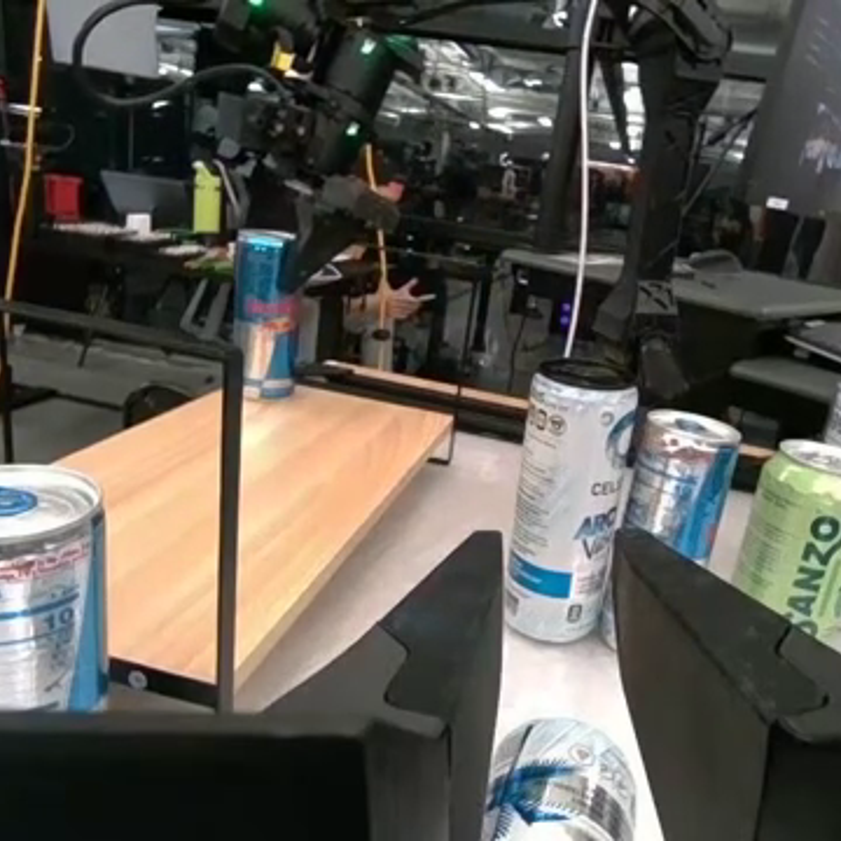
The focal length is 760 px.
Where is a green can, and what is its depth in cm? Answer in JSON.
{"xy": [816, 487], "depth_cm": 42.2}
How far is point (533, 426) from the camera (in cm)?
39.7
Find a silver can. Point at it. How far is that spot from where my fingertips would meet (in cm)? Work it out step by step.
Where the fingertips would meet: at (553, 560), depth ≈ 11.0 cm
Silver can: at (582, 395), depth ≈ 37.9 cm
Ahead = object depth − fingertip depth = 37.9 − 11.0 = 26.9 cm
Right of the fingertips ≈ 4.0 cm
Down from the fingertips ≈ -3.5 cm
Straight-line distance = √(ahead² + right² + down²) = √(26.9² + 4.0² + (-3.5)²) = 27.4 cm
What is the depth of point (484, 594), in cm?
8.2
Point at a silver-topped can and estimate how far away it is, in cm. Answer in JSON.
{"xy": [561, 790], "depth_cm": 24.7}
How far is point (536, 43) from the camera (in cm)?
313.3
